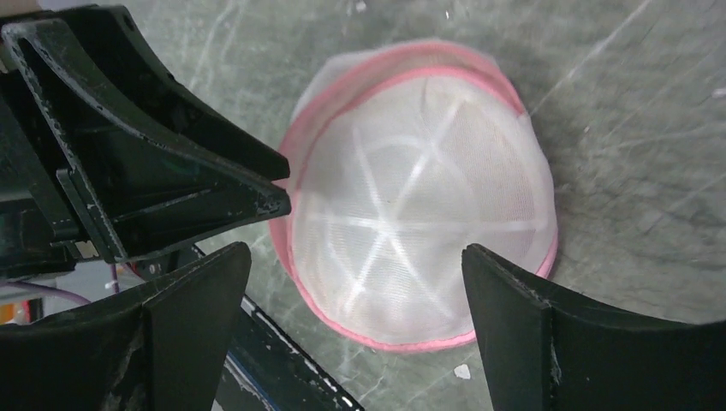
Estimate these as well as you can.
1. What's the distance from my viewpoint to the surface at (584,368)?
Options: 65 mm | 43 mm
65 mm
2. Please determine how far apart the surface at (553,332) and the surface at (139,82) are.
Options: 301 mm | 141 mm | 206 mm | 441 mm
206 mm
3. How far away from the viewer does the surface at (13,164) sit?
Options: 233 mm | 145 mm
145 mm
